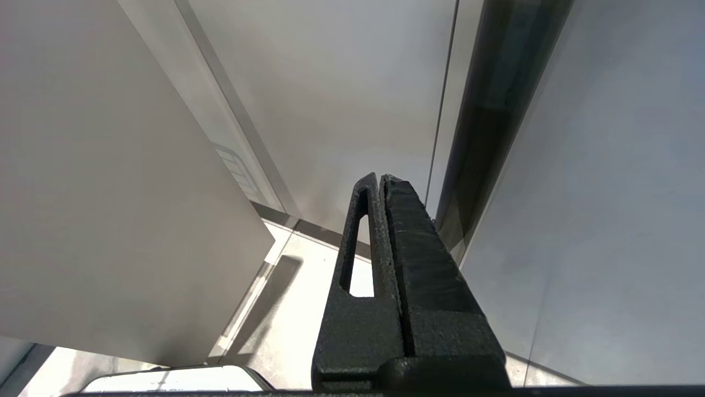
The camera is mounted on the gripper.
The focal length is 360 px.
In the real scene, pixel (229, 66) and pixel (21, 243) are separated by 27.4cm, point to point.
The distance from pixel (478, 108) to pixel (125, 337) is 52.9cm.
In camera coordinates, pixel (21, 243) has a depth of 31.0cm.
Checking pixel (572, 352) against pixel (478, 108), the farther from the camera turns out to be pixel (572, 352).
